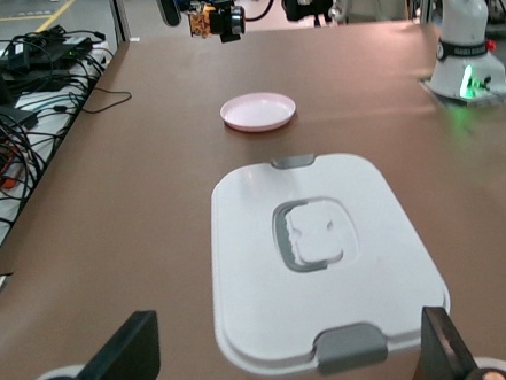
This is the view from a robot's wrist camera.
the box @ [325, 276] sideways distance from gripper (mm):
15 to the right
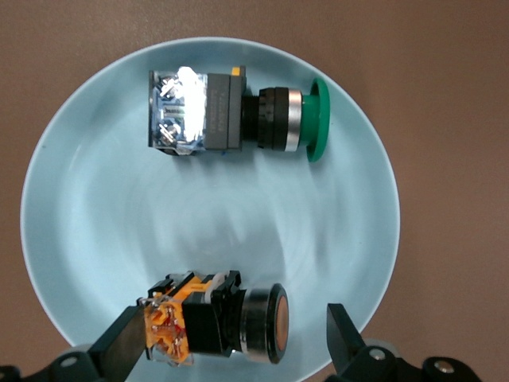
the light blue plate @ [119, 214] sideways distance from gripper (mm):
63 to the left
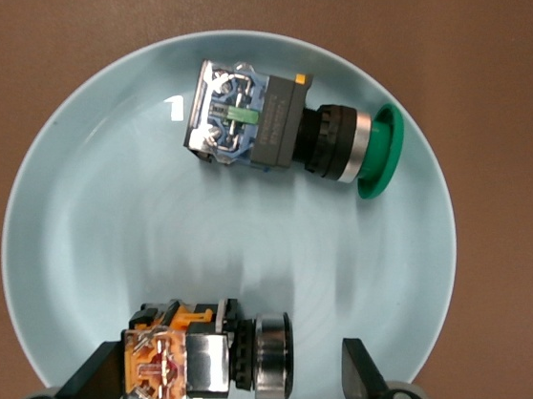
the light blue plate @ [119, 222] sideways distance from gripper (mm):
51 to the left
